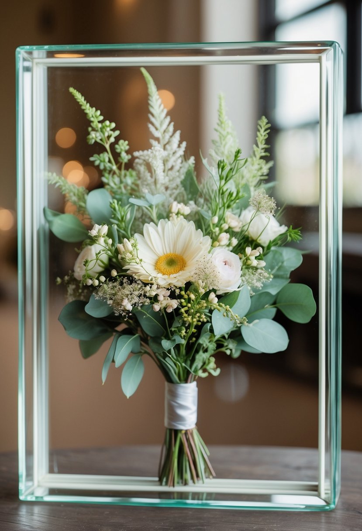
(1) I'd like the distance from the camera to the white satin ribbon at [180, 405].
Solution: 841 mm
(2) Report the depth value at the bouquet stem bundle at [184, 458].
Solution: 855 mm
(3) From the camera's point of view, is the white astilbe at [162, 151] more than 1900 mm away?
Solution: No
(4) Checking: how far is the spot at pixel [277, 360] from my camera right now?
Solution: 873 mm
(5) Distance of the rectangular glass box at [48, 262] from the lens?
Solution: 866 mm
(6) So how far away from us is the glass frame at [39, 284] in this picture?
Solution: 865 mm
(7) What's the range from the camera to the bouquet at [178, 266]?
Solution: 776 mm
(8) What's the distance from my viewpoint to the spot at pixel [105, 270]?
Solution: 805 mm
